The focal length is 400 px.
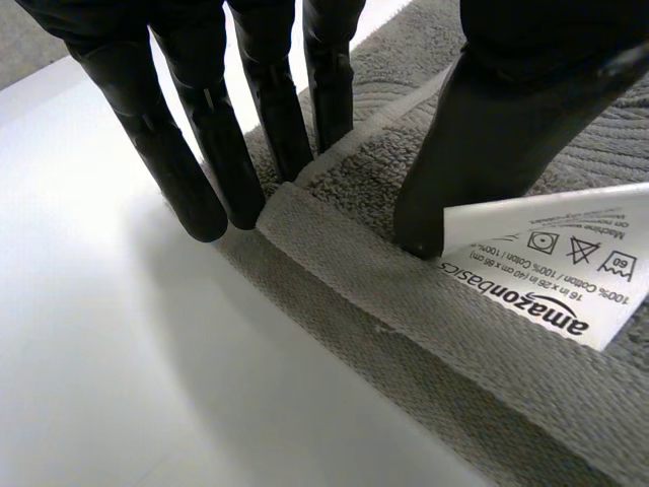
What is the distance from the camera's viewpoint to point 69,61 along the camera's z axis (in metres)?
0.459

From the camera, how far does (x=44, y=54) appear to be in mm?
470

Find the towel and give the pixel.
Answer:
[406,304]

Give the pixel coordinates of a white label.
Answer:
[552,270]
